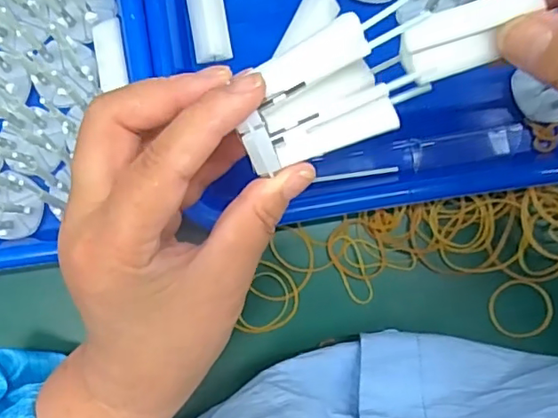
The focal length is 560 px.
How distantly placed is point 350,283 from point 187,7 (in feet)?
0.61

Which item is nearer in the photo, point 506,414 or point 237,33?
point 506,414

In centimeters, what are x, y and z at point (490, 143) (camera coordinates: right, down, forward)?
(11.7, -3.6, 33.3)

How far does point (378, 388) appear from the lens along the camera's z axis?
0.28 m

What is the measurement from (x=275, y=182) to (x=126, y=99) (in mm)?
61

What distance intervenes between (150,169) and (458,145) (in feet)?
0.68

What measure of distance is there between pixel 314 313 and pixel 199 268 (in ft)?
0.46

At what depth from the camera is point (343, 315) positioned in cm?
32.4

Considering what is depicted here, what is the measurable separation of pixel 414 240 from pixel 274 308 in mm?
89

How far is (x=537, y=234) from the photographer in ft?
1.10

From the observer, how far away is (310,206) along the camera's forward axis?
329 mm

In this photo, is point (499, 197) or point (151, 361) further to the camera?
point (499, 197)

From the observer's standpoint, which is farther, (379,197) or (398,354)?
(379,197)

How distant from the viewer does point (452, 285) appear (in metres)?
0.33

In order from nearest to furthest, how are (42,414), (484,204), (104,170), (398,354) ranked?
1. (104,170)
2. (42,414)
3. (398,354)
4. (484,204)

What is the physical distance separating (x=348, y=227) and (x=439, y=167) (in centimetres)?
6.1

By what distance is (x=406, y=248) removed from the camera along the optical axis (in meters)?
0.33

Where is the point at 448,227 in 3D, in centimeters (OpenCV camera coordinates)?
(9.4, 1.1, 32.8)

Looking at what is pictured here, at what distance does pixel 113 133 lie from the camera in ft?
0.64

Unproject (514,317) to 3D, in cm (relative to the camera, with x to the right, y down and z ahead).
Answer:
(13.1, 6.2, 33.0)

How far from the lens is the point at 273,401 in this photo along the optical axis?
253mm

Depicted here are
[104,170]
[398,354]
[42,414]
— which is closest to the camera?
[104,170]

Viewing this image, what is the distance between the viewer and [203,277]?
0.651 ft
